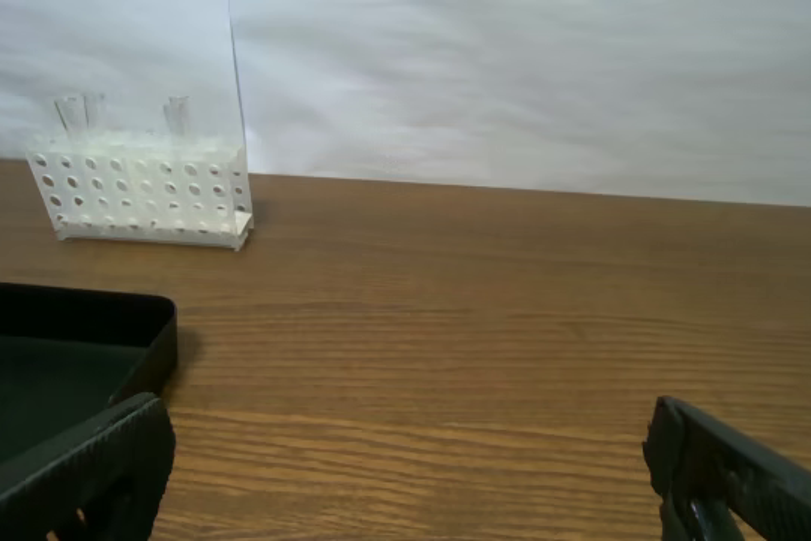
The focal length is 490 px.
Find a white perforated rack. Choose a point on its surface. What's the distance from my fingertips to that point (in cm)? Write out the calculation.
Where the fingertips would meet: at (408, 426), depth ≈ 9.9 cm
White perforated rack: at (134, 187), depth ≈ 43.8 cm
Ahead = object depth − fingertip depth = 43.8 − 9.9 = 33.9 cm
Right of the fingertips ≈ -24.5 cm
Down from the fingertips ≈ -11.0 cm
Straight-line distance = √(ahead² + right² + down²) = √(33.9² + (-24.5)² + (-11.0)²) = 43.2 cm
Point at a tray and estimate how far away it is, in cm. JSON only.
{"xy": [44, 352], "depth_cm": 33.6}
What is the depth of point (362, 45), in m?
0.541
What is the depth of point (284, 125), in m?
0.590
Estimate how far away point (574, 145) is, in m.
0.590
